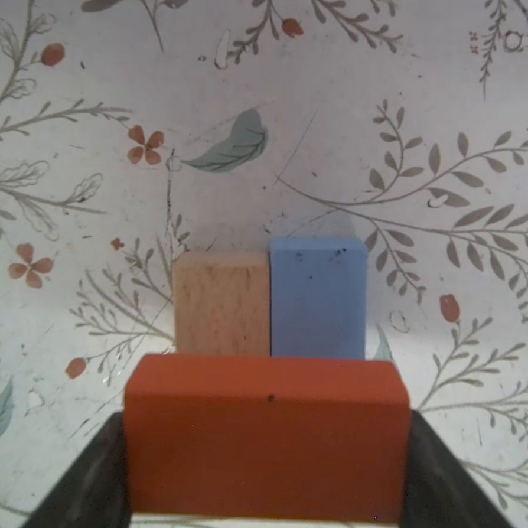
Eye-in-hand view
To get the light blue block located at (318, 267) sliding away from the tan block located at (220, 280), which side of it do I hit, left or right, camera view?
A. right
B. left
B. left
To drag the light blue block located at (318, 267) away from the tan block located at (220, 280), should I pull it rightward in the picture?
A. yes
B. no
A. yes
